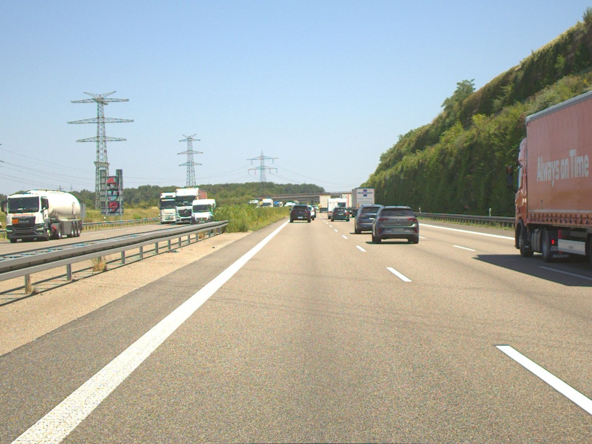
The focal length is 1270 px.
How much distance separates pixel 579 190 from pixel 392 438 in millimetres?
23046

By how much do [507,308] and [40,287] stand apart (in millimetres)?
8440

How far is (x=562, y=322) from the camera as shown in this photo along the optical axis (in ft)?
54.5

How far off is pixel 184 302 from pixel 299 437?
11.4 metres

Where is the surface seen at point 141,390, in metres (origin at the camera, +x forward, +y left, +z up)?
(10.43, 1.27, -1.38)

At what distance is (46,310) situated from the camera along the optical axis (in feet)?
61.4

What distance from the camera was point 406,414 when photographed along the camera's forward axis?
9236 mm

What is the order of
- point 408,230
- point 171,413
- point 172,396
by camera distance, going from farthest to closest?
point 408,230, point 172,396, point 171,413

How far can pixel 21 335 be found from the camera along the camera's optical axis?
589 inches

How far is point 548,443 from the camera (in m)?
8.13

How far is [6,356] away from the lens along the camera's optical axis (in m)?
12.7

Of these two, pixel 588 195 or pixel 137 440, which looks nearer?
pixel 137 440

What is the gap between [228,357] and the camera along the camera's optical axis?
12.8 m

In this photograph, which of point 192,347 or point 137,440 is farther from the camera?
point 192,347

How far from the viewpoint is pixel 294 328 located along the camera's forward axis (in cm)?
1584

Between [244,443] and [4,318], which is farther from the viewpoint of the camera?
[4,318]

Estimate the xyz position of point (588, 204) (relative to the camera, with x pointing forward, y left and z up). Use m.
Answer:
(29.46, -6.83, 0.42)

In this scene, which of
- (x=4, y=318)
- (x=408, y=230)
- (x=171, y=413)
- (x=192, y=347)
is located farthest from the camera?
(x=408, y=230)

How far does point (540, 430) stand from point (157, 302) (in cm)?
1153

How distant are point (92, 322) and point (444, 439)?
8.76m

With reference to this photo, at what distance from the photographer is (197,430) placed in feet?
28.5

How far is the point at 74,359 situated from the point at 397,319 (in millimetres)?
5665

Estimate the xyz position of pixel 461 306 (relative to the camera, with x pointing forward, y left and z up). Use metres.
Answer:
(19.20, -2.52, -1.27)
